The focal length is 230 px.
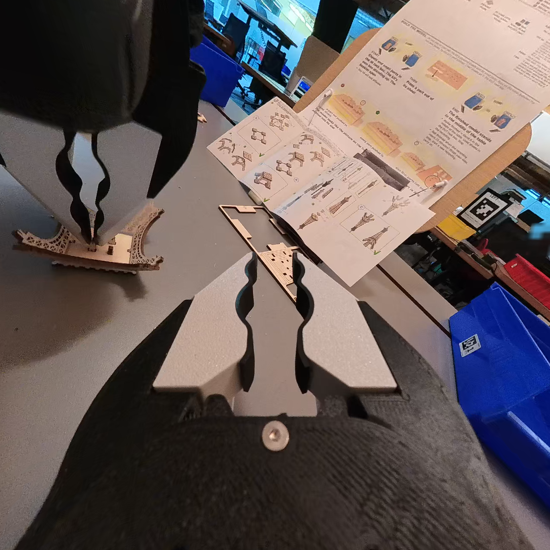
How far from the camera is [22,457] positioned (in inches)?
3.78

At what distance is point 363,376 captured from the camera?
65 millimetres

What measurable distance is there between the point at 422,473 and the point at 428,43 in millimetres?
592

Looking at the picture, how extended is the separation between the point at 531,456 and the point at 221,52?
3.158 feet

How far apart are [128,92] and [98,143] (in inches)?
3.05

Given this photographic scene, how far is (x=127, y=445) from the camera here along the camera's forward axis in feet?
0.17

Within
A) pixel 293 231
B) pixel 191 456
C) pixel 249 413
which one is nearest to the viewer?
pixel 191 456

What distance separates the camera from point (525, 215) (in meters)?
3.73

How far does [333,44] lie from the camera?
5.180 ft

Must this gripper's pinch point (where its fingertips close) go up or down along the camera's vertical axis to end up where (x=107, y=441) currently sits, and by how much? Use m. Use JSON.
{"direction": "down", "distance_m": 0.052}

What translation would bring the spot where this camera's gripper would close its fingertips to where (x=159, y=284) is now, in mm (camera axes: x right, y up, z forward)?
(-91, -22, 30)

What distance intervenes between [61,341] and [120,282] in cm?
5.1

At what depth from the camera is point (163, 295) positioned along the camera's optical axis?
0.18m

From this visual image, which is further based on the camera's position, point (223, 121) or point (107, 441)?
point (223, 121)

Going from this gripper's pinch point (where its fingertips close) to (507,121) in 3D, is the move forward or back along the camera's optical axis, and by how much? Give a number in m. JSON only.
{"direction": "forward", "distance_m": 0.194}

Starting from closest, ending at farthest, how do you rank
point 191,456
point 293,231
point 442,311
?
point 191,456 → point 293,231 → point 442,311

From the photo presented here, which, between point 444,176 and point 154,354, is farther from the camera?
point 444,176

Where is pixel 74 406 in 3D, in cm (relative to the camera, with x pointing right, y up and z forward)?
(-9.8, -6.5, 11.3)

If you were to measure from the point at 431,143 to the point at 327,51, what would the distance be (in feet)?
5.95

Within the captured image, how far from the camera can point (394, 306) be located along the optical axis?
14.98 inches

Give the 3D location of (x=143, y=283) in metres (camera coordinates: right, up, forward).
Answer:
(-0.100, -0.006, 0.176)

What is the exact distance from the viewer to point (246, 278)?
10.6 centimetres

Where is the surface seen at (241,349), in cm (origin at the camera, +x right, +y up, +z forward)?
(-1.1, -2.4, 7.3)

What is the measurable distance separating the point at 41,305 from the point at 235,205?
0.763 ft

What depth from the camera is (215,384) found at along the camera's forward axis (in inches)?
2.56

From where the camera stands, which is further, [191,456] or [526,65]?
[526,65]

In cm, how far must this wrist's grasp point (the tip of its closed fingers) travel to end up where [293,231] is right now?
20.1
